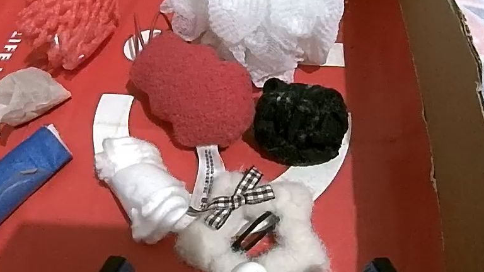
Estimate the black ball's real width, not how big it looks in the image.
41 millimetres.
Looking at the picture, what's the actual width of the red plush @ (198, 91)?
42 millimetres.
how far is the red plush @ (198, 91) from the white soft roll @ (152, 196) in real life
53 millimetres.
